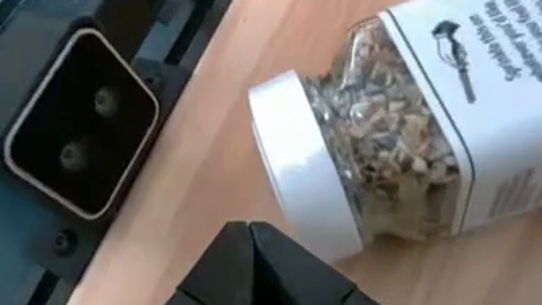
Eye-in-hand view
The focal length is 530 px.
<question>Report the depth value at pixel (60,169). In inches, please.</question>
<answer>5.1 in.</answer>
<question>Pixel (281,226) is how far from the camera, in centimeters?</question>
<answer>I'd estimate 14.4 cm.</answer>
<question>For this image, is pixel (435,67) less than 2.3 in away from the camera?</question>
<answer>No</answer>
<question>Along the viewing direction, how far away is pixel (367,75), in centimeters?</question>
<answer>Close to 11.3 cm.</answer>
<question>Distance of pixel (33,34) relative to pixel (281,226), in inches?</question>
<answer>That's roughly 3.2 in.</answer>
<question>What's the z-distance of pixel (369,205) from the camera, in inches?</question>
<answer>It's roughly 4.5 in from the lens.</answer>
